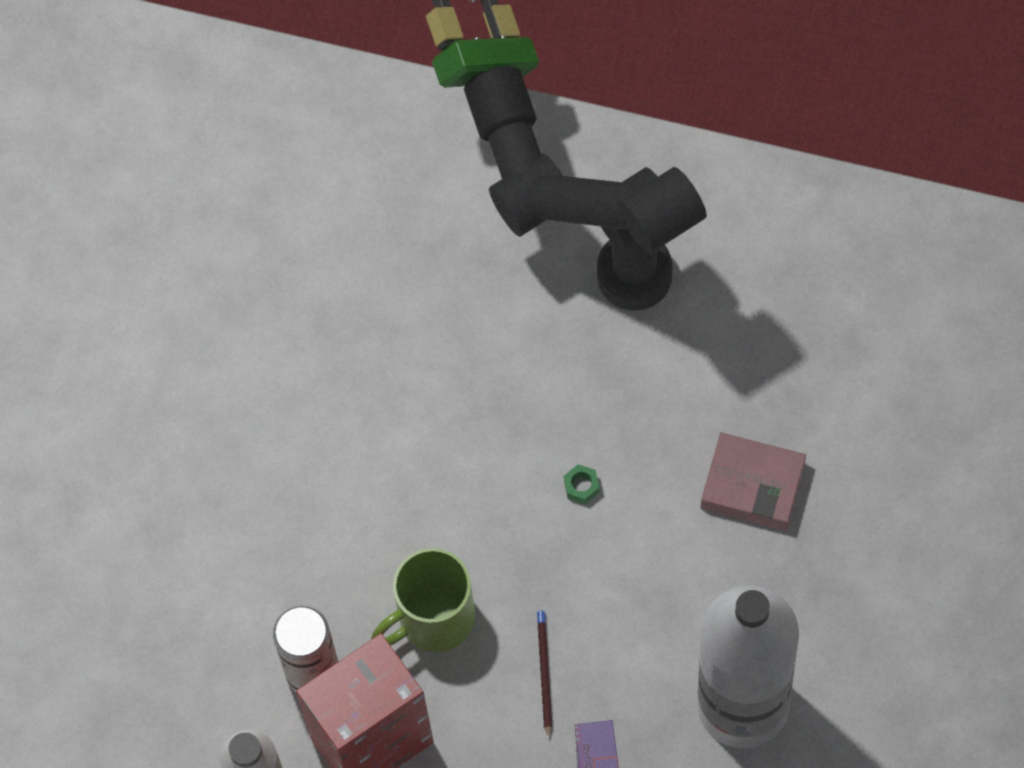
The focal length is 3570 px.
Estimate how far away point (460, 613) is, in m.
3.373
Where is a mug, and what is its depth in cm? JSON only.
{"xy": [431, 601], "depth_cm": 346.5}
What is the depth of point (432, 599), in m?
3.466
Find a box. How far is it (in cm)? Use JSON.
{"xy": [753, 481], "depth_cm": 347.4}
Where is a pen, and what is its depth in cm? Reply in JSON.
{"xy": [544, 672], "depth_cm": 343.1}
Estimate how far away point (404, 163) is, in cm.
363.9
